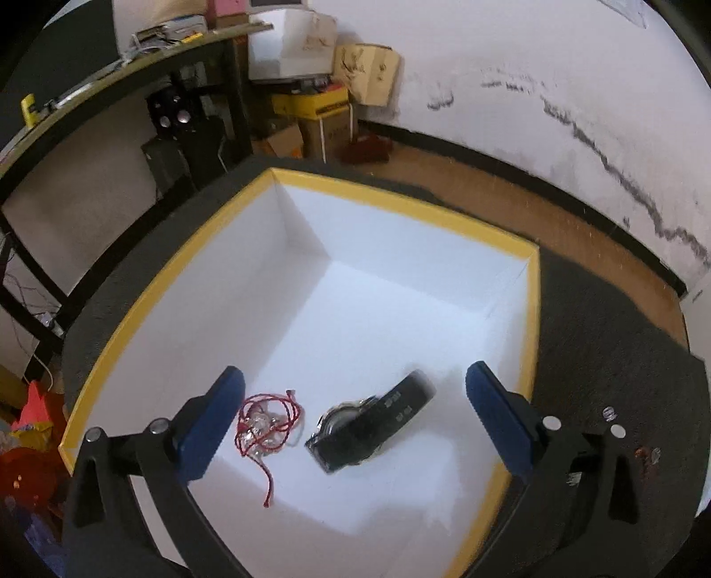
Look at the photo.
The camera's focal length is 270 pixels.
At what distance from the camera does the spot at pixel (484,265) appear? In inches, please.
7.8 inches
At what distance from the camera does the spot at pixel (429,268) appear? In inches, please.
9.2 inches
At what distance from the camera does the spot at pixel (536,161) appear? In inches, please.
41.9 inches
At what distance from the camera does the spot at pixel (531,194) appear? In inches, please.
46.8 inches
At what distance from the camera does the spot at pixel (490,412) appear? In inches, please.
3.4 inches
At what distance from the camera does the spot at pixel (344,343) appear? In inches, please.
9.6 inches
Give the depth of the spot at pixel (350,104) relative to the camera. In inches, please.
43.5 inches
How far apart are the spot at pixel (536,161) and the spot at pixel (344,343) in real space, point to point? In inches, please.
56.9 inches
